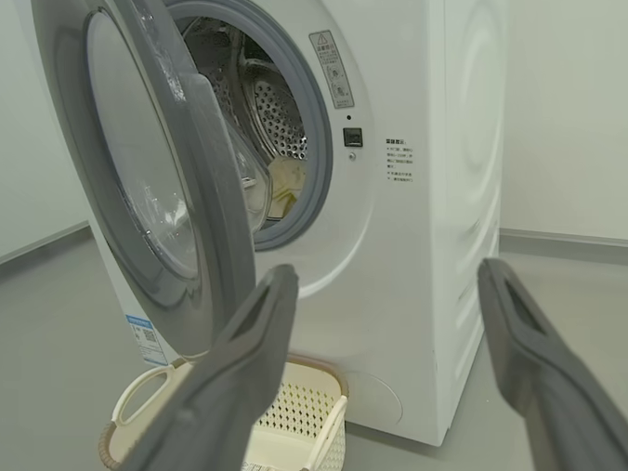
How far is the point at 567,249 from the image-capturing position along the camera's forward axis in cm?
109.0

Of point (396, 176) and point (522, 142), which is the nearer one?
point (396, 176)

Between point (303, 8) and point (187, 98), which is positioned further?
point (303, 8)

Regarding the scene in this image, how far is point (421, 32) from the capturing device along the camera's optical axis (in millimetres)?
388

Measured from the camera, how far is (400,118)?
17.02 inches

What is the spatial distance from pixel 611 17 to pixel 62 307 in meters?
1.375

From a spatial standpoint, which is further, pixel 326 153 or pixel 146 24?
pixel 326 153

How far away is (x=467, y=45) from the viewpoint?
48.7cm

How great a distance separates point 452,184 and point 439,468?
0.392m

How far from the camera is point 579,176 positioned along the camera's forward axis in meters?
0.944

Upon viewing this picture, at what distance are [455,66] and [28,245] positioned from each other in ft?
4.513

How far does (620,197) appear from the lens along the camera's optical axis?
922 mm

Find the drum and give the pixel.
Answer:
(271, 114)

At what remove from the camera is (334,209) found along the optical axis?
0.542 m

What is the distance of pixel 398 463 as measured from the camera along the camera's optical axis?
636mm

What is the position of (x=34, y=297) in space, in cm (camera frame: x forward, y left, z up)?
(127.0, 69.3, -15.5)

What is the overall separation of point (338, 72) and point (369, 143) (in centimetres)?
7.8

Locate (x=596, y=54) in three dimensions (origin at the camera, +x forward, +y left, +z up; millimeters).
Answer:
(831, -568, 367)
